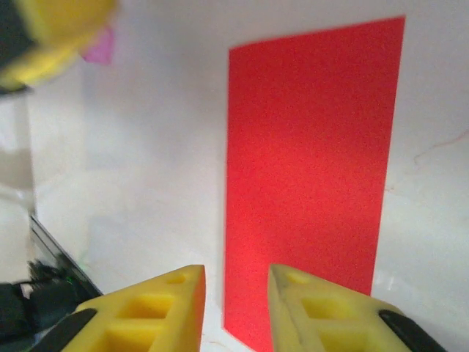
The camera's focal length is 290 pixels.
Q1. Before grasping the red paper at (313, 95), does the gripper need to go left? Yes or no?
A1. no

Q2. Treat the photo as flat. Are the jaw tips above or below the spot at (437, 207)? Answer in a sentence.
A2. The jaw tips appear below the spot at (437, 207) in the photo.

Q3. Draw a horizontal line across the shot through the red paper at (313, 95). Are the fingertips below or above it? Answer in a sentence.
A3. The fingertips appear below the red paper at (313, 95) in the shot.

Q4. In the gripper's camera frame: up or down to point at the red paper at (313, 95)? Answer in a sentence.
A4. For the fingers to point right at the red paper at (313, 95), the wrist-cam view says move up.

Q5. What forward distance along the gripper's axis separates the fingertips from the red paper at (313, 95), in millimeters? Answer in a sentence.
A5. Ignoring sideways offset, the red paper at (313, 95) is ahead of the fingertips along the gripper's axis by 85 millimeters.

